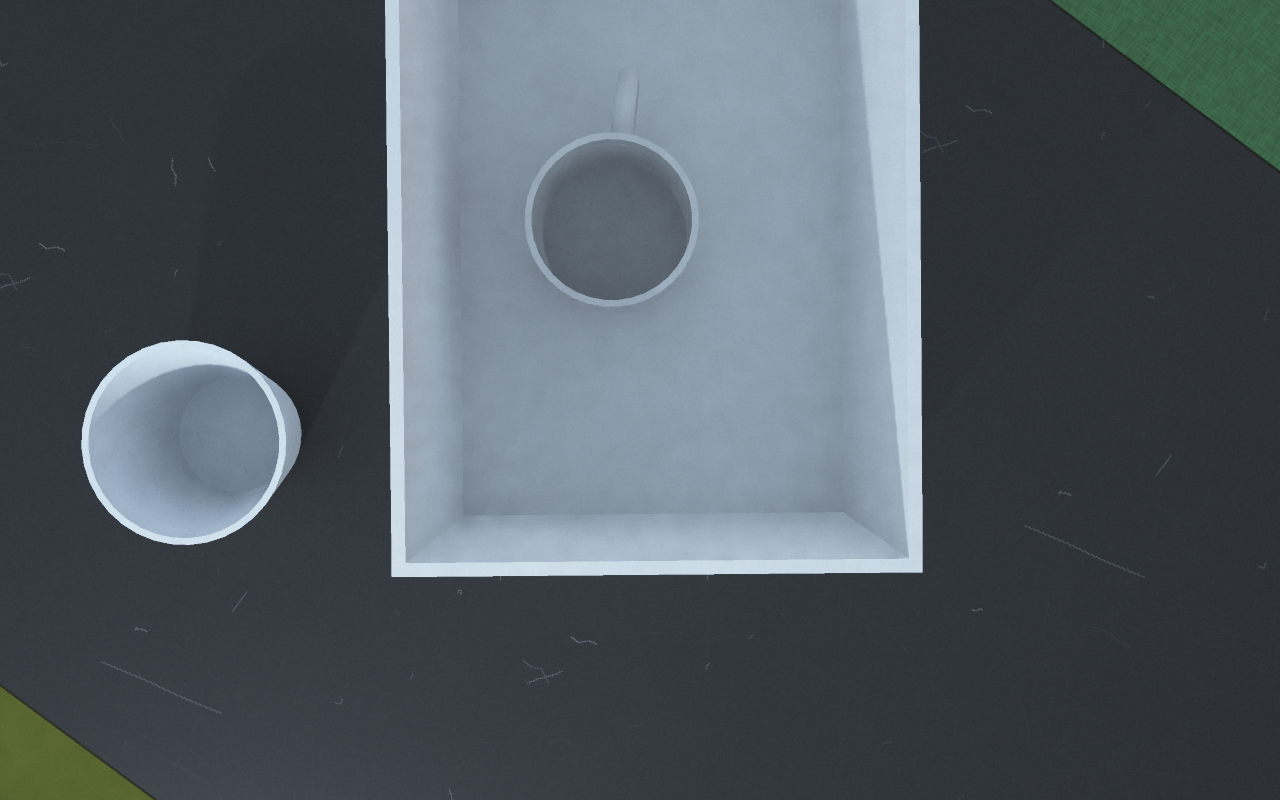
Say how far the cup at (187, 441) is from the mug at (613, 215). Round it.

24 centimetres

Tell me how far into the scene the mug at (613, 215) sits, measured from the camera. Round it.

87 centimetres

From the camera, how far is the spot at (558, 448)? Round it.

88 centimetres

Give an estimate of the distance between the spot at (509, 408) and the spot at (859, 378). Round it.

18 centimetres

The cup at (187, 441) is how far from the camera? Round it.

88 centimetres

I need to know: is the spot at (509, 408) over 40 centimetres from the camera?

yes

Distance of the spot at (446, 405) relative to the spot at (744, 102)? Round it.

22 centimetres

